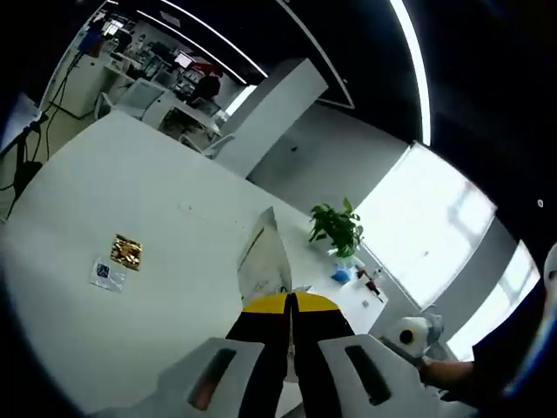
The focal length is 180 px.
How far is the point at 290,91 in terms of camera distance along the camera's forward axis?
262.9cm

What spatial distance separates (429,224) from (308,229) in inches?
70.94

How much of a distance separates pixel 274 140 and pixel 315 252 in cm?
254.1

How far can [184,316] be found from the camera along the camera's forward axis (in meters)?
0.25

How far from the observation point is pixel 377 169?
253.7 cm

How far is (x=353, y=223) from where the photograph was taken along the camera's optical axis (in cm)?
108.0

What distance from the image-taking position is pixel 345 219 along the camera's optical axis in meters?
1.07

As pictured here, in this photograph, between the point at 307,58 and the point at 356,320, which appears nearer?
the point at 356,320

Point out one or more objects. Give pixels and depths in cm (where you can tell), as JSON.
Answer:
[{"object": "flat packet", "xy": [264, 261]}, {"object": "small gold square", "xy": [126, 251], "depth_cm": 25.1}, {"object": "potted plant", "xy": [338, 228], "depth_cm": 103.9}, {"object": "wide white table", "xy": [130, 209], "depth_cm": 32.8}, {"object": "pale card", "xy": [106, 275]}]

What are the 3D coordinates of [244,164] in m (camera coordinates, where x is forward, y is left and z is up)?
(3.153, 0.657, 0.780)

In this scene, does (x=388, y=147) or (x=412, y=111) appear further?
(x=388, y=147)

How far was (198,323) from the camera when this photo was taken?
261 mm

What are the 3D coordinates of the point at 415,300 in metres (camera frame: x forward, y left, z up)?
(1.652, -1.690, -1.162)

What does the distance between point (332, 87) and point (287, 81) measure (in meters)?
1.04

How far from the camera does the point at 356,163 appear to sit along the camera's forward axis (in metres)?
2.77

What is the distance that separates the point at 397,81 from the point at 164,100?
3.00 metres

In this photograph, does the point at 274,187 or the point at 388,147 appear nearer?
the point at 388,147

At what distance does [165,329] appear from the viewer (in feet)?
0.67
